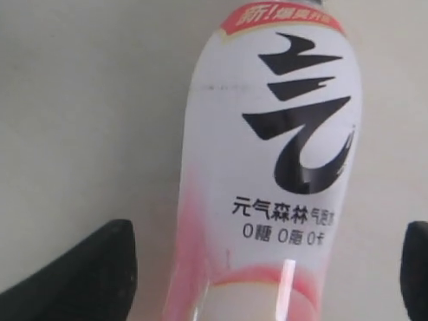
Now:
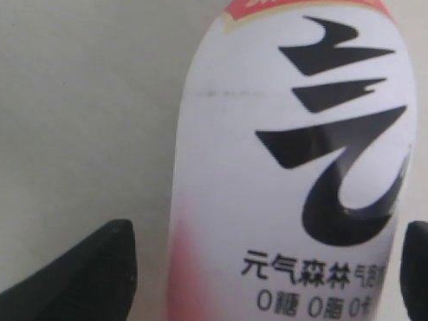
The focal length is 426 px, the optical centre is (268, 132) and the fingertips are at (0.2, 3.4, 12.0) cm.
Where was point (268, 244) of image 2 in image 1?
[250, 192]
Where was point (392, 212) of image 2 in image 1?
[340, 173]
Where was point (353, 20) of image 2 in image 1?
[312, 35]
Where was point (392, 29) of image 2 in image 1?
[342, 41]
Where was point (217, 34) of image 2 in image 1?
[215, 44]
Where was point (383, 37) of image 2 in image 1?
[334, 47]
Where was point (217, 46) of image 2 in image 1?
[215, 53]
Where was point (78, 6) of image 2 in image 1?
[104, 21]
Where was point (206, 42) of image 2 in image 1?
[207, 51]
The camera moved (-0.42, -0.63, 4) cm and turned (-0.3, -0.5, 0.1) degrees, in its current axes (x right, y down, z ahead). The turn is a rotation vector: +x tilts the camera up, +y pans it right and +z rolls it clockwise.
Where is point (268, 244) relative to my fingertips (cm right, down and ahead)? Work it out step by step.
Same point in image 1: (250, 192)
Lens distortion: small
Without the rotation = (250, 192) rotated by (0.3, 0.5, -0.1) degrees = (254, 190)
Shift in y = 190 − 244 = -54 px
Pixels from centre = 190 − 132 = 58 px
Depth = (focal length × move down − pixels from centre × move ahead) ÷ shift = (426 × (-0.63) − 58 × 4) ÷ (-54) = (-268.38 − 232) ÷ (-54) = -500.38 ÷ (-54) = 9.3 cm
Right of the camera = (x − centre x) × depth ÷ focal length = (268 − 268) × 9.3 ÷ 426 = 0.0 cm
Down from the camera = (y − centre y) × depth ÷ focal length = (244 − 132) × 9.3 ÷ 426 = 2.4 cm
From the fingertips = (right, down, depth) − fingertips = (0.0, 2.4, 9.3) − (0.2, 3.4, 12.0) = (-0.2, -1.0, -2.7) cm
Is that point where the fingertips would close? no
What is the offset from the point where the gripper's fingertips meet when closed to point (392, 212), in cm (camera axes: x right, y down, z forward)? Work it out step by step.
Same point in image 1: (340, 173)
Lens distortion: small
Without the rotation = (340, 173) rotated by (0.3, 0.5, -0.1) degrees = (344, 171)
Shift in x = 344 − 392 = -48 px
Pixels from centre = 344 − 268 = 76 px
Depth = (focal length × move right − pixels from centre × move ahead) ÷ shift = (426 × (-0.42) − 76 × 4) ÷ (-48) = (-178.92 − 304) ÷ (-48) = -482.92 ÷ (-48) = 10.1 cm
Right of the camera = (x − centre x) × depth ÷ focal length = (392 − 268) × 10.1 ÷ 426 = 2.9 cm
Down from the camera = (y − centre y) × depth ÷ focal length = (212 − 132) × 10.1 ÷ 426 = 1.9 cm
From the fingertips = (right, down, depth) − fingertips = (2.9, 1.9, 10.1) − (0.2, 3.4, 12.0) = (2.7, -1.5, -1.9) cm
Is that point where the fingertips would close? no
